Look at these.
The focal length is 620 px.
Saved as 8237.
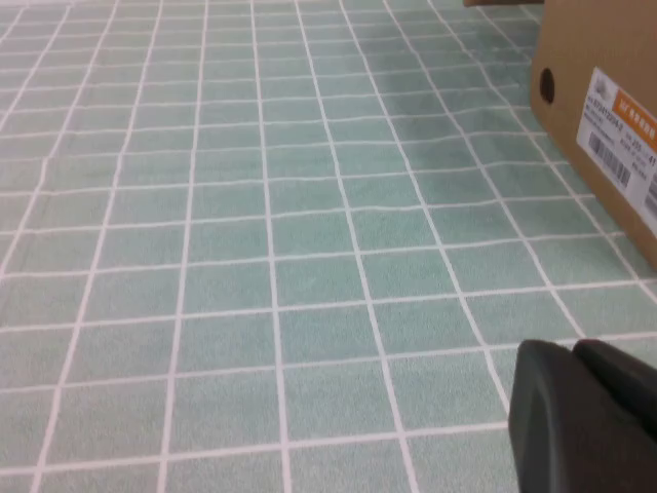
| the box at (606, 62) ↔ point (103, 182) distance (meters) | 0.310 |
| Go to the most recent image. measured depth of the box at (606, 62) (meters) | 0.352 |
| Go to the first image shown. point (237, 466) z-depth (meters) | 0.241 |
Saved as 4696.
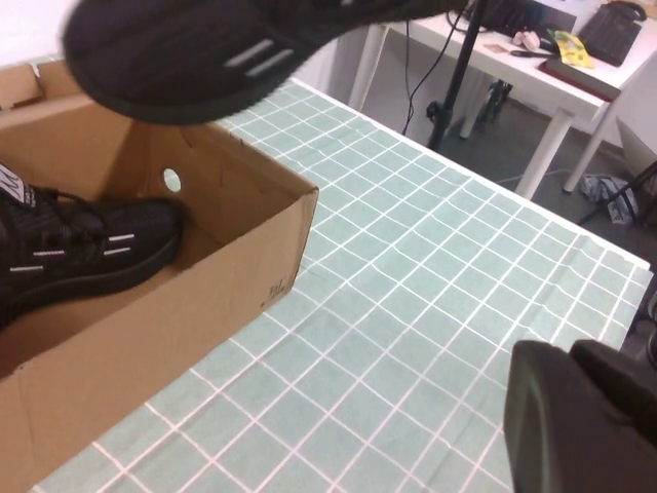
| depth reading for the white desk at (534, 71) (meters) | 1.166 |
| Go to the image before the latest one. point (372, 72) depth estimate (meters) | 0.523 |
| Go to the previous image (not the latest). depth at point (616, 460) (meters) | 0.071 |
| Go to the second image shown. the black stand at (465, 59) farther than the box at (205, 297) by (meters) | 0.505 |
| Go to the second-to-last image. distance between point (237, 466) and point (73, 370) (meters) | 0.093 |
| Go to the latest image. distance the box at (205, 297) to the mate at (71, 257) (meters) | 0.121 |
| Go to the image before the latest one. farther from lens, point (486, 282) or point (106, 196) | point (106, 196) |
